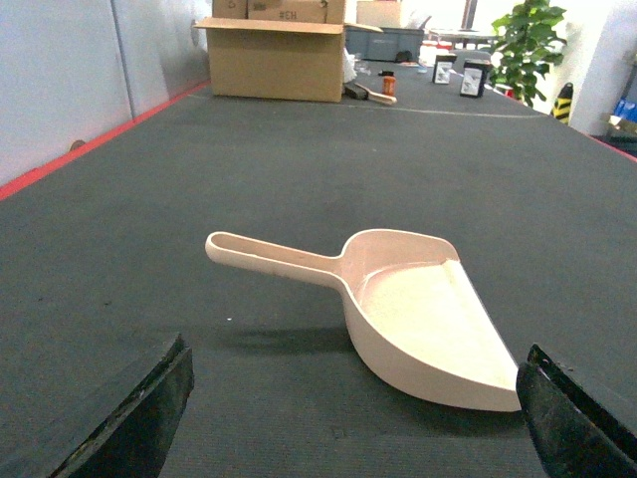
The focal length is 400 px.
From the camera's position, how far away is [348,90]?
1.560 meters

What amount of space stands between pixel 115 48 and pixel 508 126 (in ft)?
3.524

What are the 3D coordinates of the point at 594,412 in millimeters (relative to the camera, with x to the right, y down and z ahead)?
(50, 31, 75)

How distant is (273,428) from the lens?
0.304 meters

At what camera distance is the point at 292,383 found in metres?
0.344

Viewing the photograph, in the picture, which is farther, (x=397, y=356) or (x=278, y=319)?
(x=278, y=319)

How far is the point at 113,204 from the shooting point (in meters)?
0.687

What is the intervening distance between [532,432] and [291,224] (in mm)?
527

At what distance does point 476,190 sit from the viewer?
0.750 m

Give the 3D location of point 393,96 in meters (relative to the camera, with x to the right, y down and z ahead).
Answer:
(0.247, -0.577, 1.520)

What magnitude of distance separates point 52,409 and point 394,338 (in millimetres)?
290

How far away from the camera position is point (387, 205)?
0.696 metres

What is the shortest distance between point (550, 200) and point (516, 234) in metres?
0.179

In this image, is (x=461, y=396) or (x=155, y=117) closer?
(x=461, y=396)

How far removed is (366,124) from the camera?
1.193m

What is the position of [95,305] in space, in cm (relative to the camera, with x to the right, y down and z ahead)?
(-24.7, 6.1, 42.4)

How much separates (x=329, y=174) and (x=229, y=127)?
1.577 ft

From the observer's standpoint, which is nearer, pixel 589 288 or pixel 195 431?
pixel 195 431

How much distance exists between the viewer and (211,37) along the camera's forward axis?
1.314m

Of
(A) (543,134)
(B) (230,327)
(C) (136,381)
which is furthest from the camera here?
(A) (543,134)

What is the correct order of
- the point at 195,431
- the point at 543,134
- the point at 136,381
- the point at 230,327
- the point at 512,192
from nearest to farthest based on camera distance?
the point at 136,381, the point at 195,431, the point at 230,327, the point at 512,192, the point at 543,134

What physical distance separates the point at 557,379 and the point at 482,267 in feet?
1.470

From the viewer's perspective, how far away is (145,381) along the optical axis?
0.265 feet
